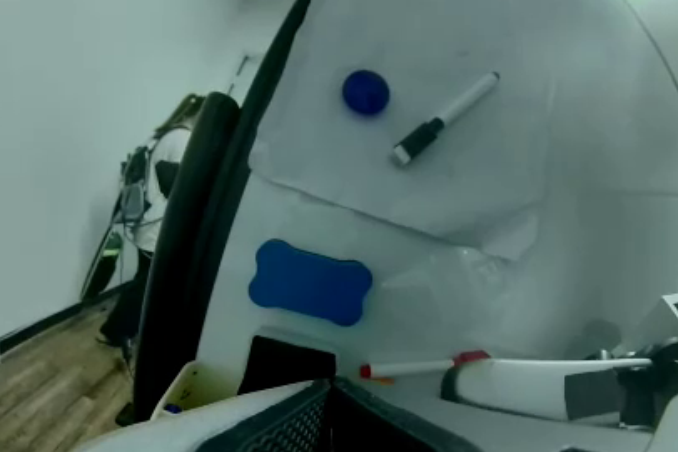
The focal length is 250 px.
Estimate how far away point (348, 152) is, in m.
0.145
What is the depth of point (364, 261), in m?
0.160
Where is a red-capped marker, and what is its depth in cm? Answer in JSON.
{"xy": [423, 369], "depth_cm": 17.0}
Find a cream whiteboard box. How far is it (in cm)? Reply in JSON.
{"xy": [179, 391], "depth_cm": 14.1}
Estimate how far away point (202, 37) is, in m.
1.487
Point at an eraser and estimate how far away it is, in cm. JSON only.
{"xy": [313, 282], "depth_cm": 14.6}
